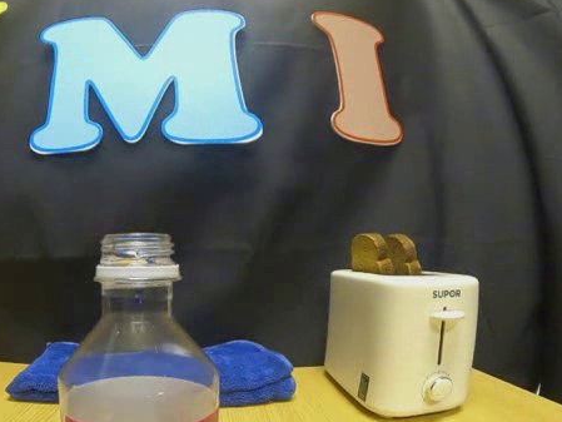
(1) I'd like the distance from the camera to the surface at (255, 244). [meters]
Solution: Looks like 0.592 m.
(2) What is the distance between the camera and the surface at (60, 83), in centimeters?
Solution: Maybe 54.3 cm.
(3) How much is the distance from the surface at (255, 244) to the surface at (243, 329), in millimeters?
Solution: It's about 146 mm.
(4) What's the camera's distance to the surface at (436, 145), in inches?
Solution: Approximately 28.3 in.
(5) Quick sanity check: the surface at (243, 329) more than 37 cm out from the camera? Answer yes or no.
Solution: Yes.
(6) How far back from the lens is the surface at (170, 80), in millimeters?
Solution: Close to 596 mm.
